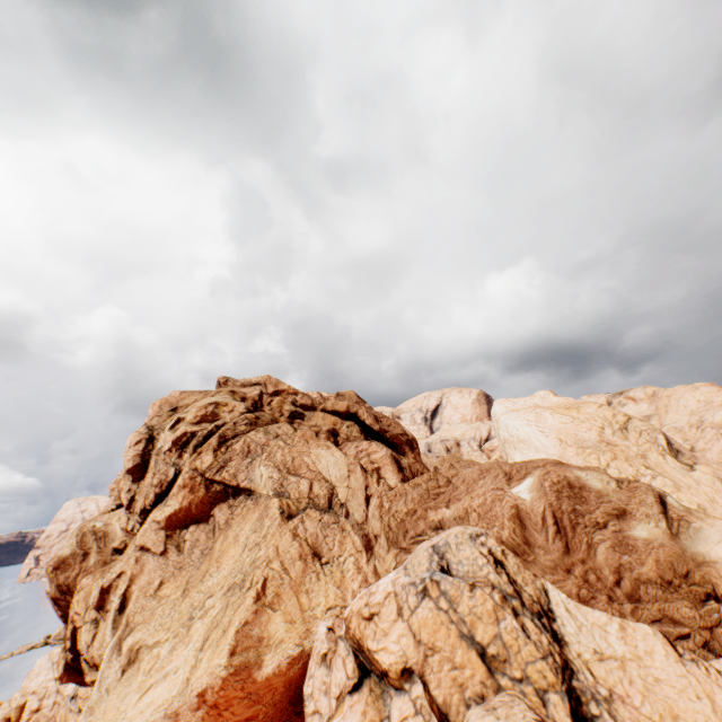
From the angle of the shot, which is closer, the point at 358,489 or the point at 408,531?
the point at 408,531

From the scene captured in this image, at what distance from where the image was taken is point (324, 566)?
24.3 metres

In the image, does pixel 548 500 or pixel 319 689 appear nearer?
pixel 319 689

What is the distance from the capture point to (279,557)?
77.5ft

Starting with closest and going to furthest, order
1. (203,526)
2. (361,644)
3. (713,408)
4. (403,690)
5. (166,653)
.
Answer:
1. (403,690)
2. (361,644)
3. (166,653)
4. (203,526)
5. (713,408)

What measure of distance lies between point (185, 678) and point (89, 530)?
24883mm

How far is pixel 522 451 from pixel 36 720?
62.4 metres

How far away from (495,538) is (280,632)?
45.3 ft

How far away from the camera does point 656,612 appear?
18.7 m

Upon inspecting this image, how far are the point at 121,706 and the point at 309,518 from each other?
13.3 meters

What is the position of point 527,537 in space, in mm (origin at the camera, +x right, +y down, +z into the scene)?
(9874, 10477, 21422)

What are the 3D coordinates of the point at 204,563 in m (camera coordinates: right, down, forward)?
(-10.78, 13.97, 24.91)

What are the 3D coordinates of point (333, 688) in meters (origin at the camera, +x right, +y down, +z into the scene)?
(-1.42, 16.81, 18.52)

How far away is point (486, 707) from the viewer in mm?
15320

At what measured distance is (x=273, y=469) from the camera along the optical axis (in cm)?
2902

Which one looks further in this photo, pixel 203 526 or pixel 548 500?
pixel 203 526

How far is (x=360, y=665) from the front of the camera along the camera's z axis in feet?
62.3

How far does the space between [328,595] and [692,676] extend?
1844cm

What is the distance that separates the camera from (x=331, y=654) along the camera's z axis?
1962cm

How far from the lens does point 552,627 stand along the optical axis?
18.7 m

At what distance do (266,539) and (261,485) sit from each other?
4.65m

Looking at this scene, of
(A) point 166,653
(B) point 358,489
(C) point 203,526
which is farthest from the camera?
(B) point 358,489

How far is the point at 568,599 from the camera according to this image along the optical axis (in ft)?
65.1
